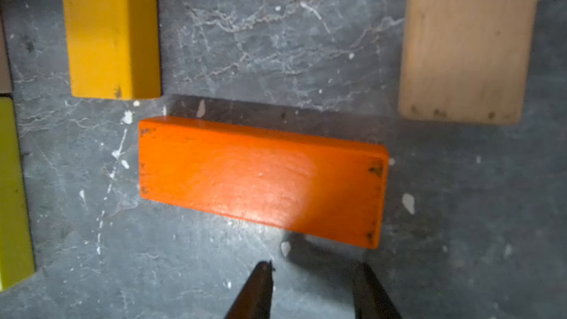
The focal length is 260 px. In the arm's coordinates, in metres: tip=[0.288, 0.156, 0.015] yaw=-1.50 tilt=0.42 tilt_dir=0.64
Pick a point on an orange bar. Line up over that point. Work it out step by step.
Orange bar: pixel (262, 177)
Spot straight below the gripper: (322, 261)
Offset right in the image ≈ -0.016 m
Offset up in the image ≈ 0.035 m
Image right, in the arm's axes = (cos(yaw), sin(yaw)) = (cos(-1.50), sin(-1.50)) = (0.071, -0.997)
Image up, in the arm's axes = (-sin(yaw), cos(yaw)) = (0.997, 0.071)
Move = offset right × image right + offset up × image up = -0.016 × (0.071, -0.997) + 0.035 × (0.997, 0.071) = (0.034, 0.018) m
New position = tip + move = (0.288, 0.156) + (0.034, 0.018) = (0.322, 0.174) m
Length of the move = √(0.034² + 0.018²) = 0.038 m
Lined up before moving (within 0.02 m)? 0.038 ≥ 0.02, so no
